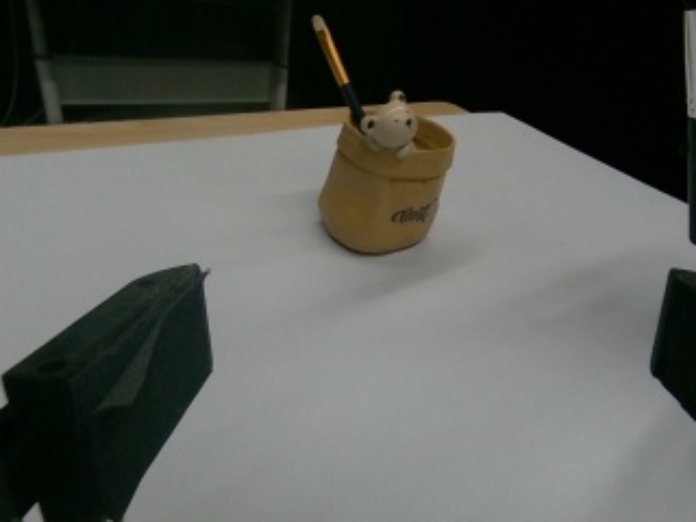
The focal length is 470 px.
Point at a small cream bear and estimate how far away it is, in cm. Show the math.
Position in the image: (390, 125)
Opposite edges: (376, 109), (413, 149)
Size in pixels = √((413 - 376)² + (149 - 109)²) = 54 px
Actual size ≈ 3.3 cm
Depth = focal length · actual size / size in pixels = 470 · 3.3 / 54 = 28.7 cm
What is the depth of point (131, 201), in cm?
31.9
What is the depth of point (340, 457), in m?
0.200
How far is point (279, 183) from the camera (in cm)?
38.2
